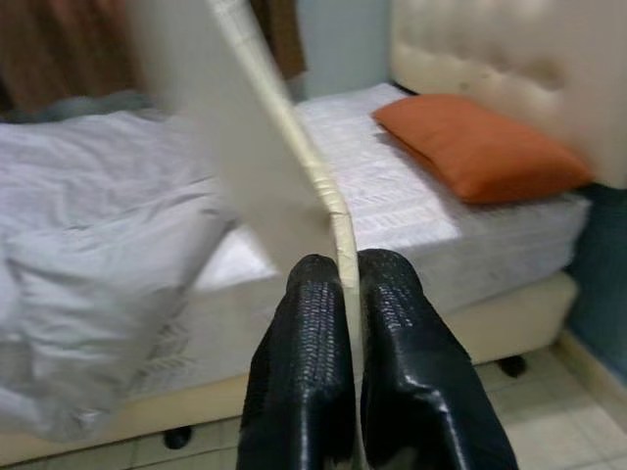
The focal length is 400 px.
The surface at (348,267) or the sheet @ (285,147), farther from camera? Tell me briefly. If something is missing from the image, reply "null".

It's the sheet @ (285,147).

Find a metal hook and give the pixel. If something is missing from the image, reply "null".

null

